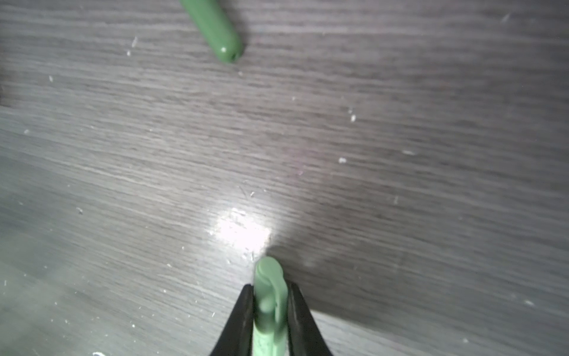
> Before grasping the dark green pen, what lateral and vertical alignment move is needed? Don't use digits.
two centimetres to the left, ten centimetres up
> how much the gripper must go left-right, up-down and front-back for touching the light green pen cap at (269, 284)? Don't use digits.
zero centimetres to the right, one centimetre up, zero centimetres back
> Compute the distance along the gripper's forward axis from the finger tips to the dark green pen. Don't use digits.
two centimetres
